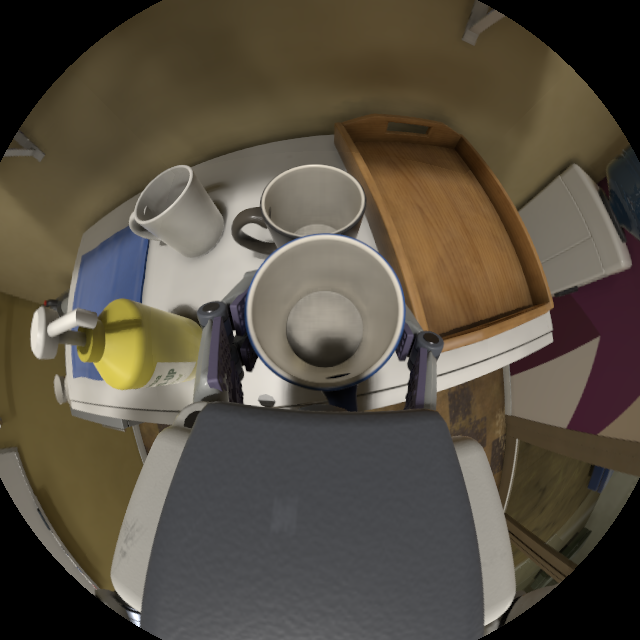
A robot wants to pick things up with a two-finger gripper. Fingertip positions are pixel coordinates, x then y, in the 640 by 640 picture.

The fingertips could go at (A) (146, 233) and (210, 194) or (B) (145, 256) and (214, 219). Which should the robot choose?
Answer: A

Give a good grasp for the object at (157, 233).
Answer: [[148, 236], [204, 180]]

